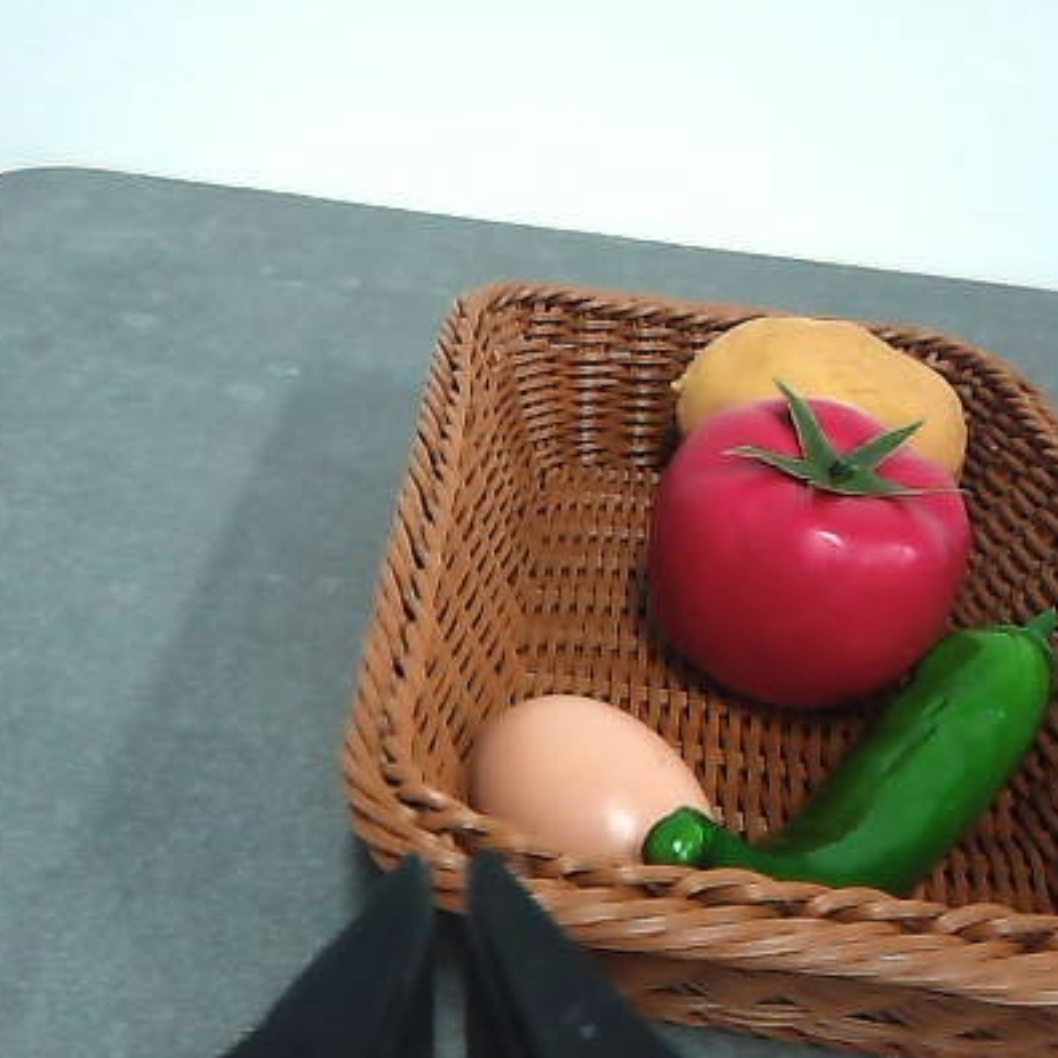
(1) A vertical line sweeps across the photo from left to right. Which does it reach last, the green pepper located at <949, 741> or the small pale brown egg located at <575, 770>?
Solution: The green pepper.
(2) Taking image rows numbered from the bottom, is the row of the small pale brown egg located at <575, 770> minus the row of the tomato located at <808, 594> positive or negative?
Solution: Negative.
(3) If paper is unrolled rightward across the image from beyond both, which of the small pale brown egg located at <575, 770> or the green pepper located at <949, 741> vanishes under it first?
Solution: The small pale brown egg.
